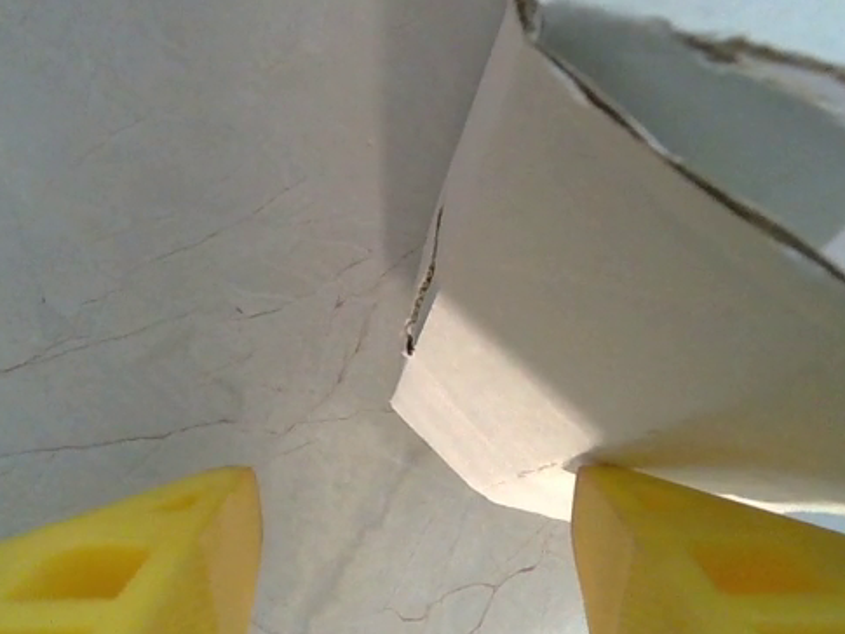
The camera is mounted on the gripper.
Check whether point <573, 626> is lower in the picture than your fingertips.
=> Yes.
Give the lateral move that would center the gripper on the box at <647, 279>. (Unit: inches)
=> Measured sideways from the fingers, the position of the box at <647, 279> is 0.8 inches to the right.
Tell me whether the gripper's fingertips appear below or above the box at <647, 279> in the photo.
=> In the photo, the gripper's fingertips are below the box at <647, 279>.
